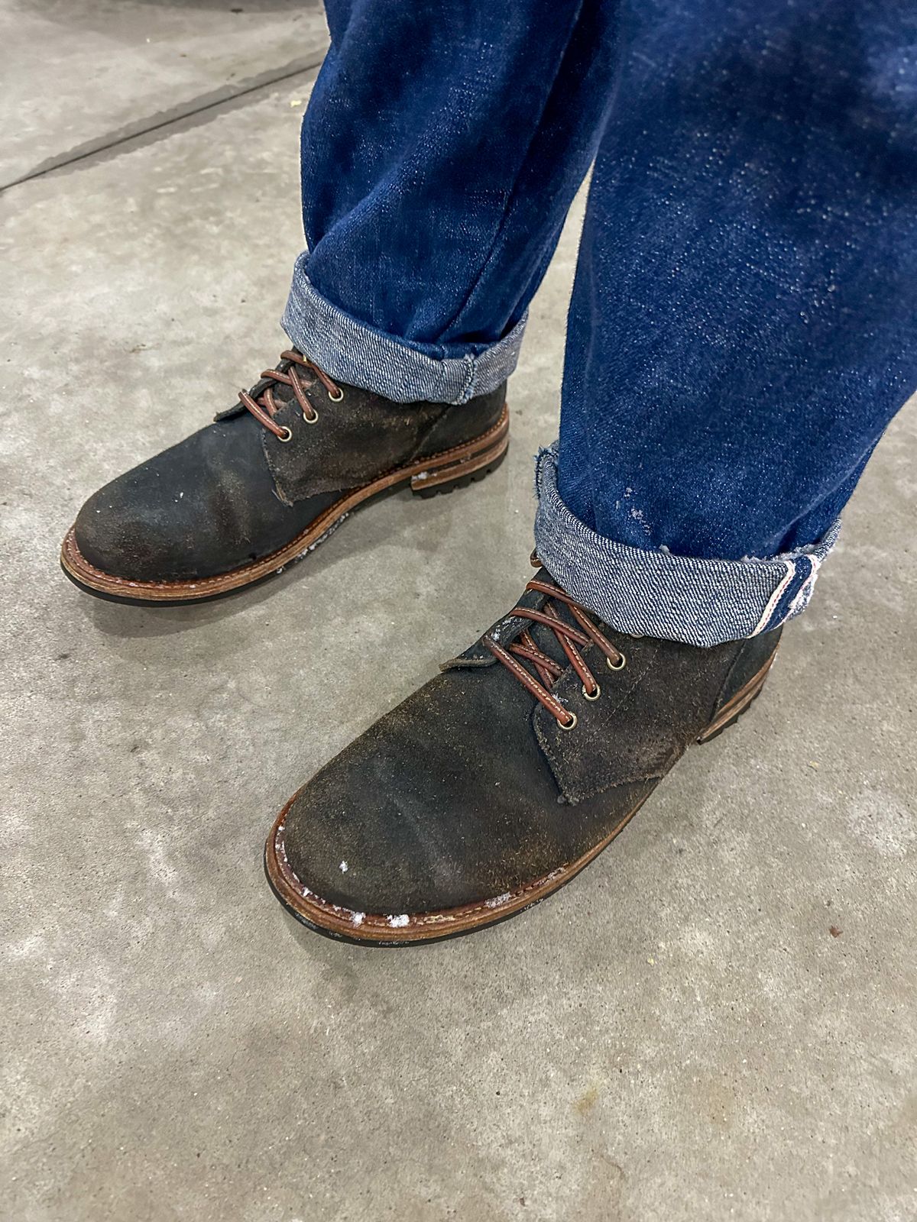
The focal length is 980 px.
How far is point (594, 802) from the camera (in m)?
0.459
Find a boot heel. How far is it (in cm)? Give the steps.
Location: (464, 462)
Edges: (413, 493), (509, 434)
Apparent span = √((509 - 413)² + (493 - 434)²) = 113 px
Physical span ≈ 7.3 cm
Depth = focal length · physical span / apparent span = 980 · 7.3 / 113 = 63.3 cm
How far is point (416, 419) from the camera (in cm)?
58.4
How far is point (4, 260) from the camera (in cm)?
80.5
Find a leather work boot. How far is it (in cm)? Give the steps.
Location: (500, 774)
Edges: (284, 902), (779, 631)
Apparent span = √((779 - 284)² + (902 - 631)²) = 564 px
Physical span ≈ 26.0 cm
Depth = focal length · physical span / apparent span = 980 · 26.0 / 564 = 45.2 cm
